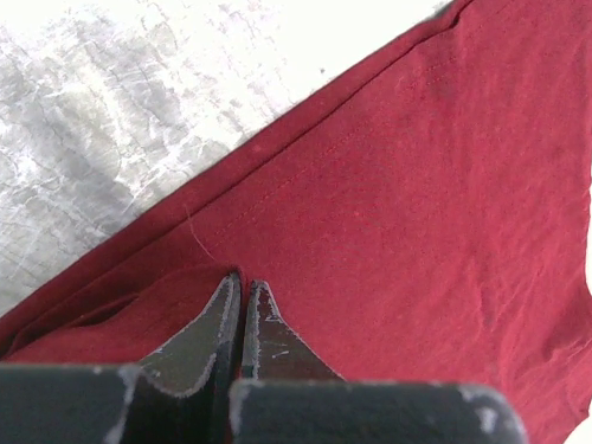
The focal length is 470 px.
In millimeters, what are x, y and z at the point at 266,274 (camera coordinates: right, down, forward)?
(-13, 24, 209)

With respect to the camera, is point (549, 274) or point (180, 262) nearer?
point (180, 262)

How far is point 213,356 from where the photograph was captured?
0.083 metres

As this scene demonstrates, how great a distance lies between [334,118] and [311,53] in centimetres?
2.9

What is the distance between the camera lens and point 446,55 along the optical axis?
21.8 centimetres

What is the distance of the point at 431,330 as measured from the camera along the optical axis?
0.313m

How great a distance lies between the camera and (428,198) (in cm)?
25.5

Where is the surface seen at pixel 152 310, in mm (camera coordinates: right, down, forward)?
(-54, 33, 171)

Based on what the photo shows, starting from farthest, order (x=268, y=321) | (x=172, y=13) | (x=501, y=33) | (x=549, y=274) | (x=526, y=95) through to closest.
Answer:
(x=549, y=274) → (x=526, y=95) → (x=501, y=33) → (x=172, y=13) → (x=268, y=321)

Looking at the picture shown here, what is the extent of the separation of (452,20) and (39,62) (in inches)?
6.76

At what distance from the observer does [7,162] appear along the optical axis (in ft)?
0.450

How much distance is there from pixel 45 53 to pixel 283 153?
9.2 centimetres

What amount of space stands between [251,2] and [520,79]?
0.167 meters

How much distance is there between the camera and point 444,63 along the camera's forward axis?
22.0cm

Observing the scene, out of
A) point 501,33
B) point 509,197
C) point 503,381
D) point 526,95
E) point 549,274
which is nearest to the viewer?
point 501,33

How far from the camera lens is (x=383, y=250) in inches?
9.90

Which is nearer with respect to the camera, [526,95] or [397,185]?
[397,185]

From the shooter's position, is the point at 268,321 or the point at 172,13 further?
the point at 172,13

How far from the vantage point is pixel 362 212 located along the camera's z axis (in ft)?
0.757

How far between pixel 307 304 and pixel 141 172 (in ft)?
0.365

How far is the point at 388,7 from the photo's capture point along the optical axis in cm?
19.2

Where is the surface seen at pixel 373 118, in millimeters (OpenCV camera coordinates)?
(34, -46, 210)
